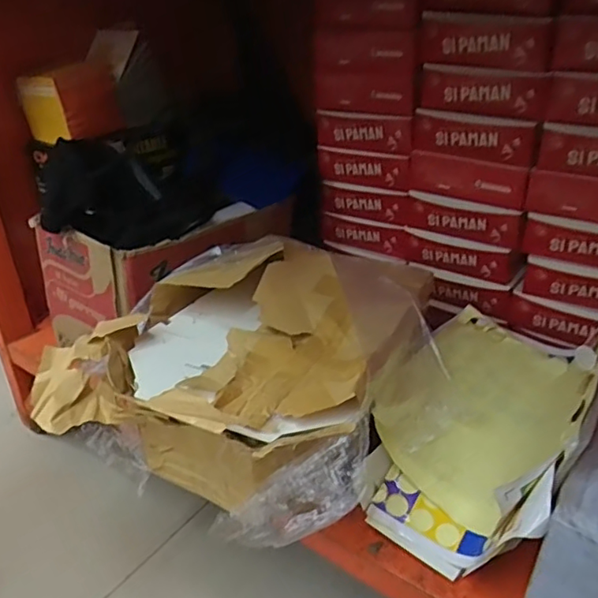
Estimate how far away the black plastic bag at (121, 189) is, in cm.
82.9
